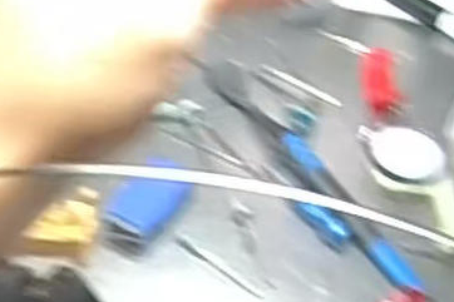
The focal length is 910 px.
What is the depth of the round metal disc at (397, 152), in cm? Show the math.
Edges: (365, 154), (445, 154)
Actual span ≈ 4.1 cm
Span in pixels = 445 - 365 = 80 px
Depth = focal length · actual span / span in pixels = 910 · 4.1 / 80 = 46.6 cm
